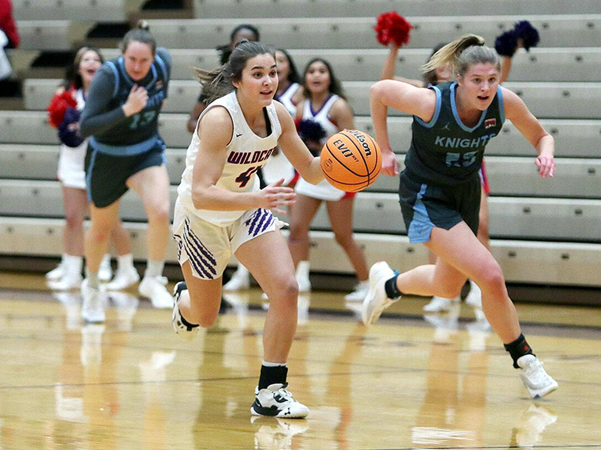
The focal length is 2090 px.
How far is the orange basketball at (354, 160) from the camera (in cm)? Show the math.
Edge pixels: (352, 129), (351, 192)
Physical size ≈ 26.9 cm
Apparent size = √((352 − 351)² + (192 − 129)²) = 63 px
Depth = focal length × physical size / apparent size = 2090 × 26.9 / 63 = 892.4 cm
